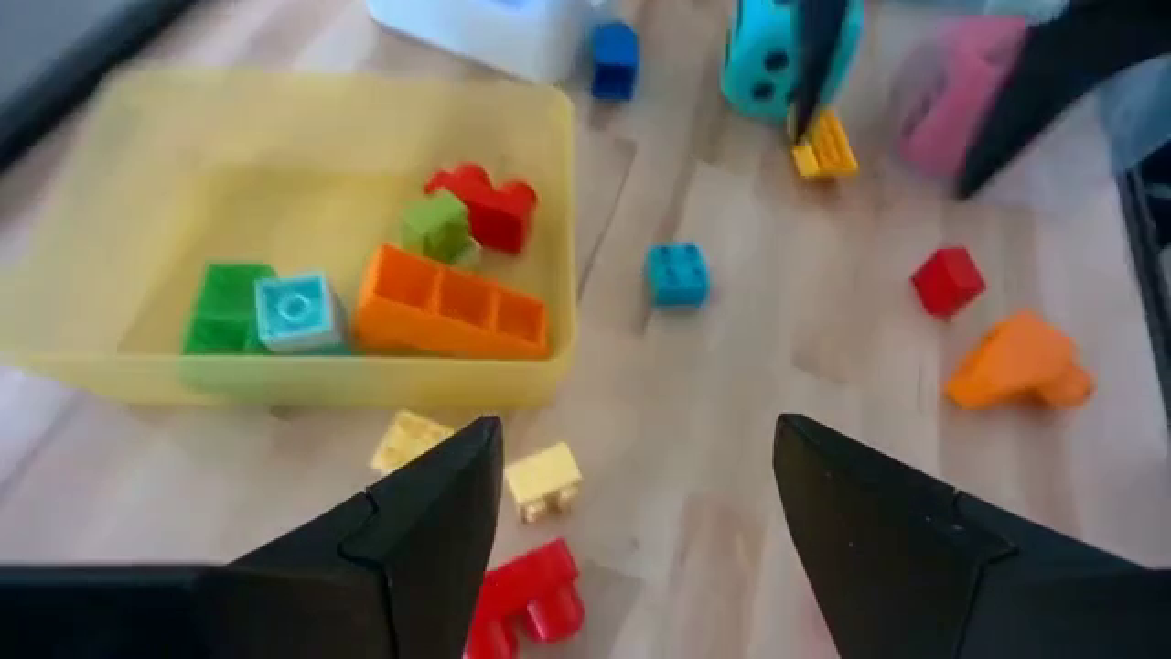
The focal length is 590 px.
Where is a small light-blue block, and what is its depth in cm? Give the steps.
Position in the image: (677, 268)
Edge pixels: (646, 274), (707, 274)
Size in pixels = 707 - 646 = 61 px
Real size ≈ 3.6 cm
Depth = focal length × real size / size in pixels = 590 × 3.6 / 61 = 34.8 cm
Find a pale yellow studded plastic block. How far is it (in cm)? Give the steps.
Position in the image: (542, 476)
Edge pixels: (514, 497), (577, 470)
Size in pixels = √((577 - 514)² + (497 - 470)²) = 69 px
Real size ≈ 3.1 cm
Depth = focal length × real size / size in pixels = 590 × 3.1 / 69 = 26.5 cm
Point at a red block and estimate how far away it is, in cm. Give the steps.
Position in the image: (502, 207)
Edge pixels: (425, 185), (530, 224)
Size in pixels = √((530 - 425)² + (224 - 185)²) = 112 px
Real size ≈ 6.6 cm
Depth = focal length × real size / size in pixels = 590 × 6.6 / 112 = 34.8 cm
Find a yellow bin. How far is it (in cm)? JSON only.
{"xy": [242, 165], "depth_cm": 38.6}
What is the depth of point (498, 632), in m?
0.25
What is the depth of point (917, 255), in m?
0.40
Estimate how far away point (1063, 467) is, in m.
0.34
